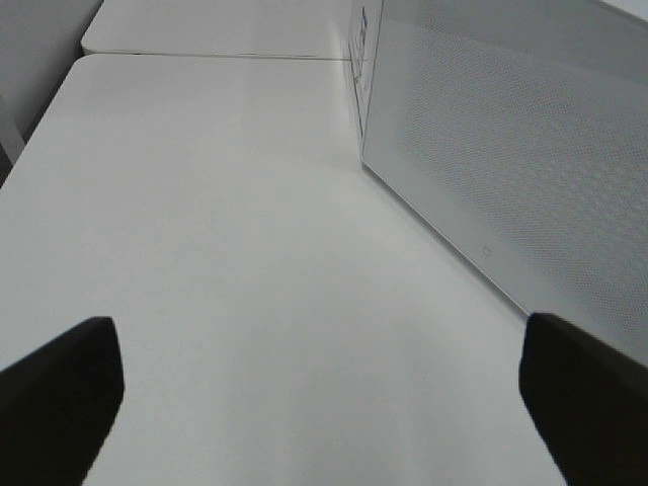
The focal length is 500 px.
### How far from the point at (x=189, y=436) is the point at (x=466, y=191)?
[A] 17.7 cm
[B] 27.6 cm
[B]

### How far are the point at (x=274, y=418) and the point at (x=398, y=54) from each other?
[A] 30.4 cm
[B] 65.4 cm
[A]

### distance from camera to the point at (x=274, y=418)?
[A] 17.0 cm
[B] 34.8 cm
[B]

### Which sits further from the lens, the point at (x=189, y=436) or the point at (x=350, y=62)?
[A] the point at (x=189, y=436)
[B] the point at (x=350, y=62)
[B]

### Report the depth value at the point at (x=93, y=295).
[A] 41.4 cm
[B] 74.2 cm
[A]

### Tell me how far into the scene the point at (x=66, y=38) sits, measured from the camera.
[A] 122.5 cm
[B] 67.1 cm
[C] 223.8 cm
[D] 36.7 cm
[B]

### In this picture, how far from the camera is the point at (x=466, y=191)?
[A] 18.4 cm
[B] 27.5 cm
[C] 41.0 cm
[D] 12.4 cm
[C]

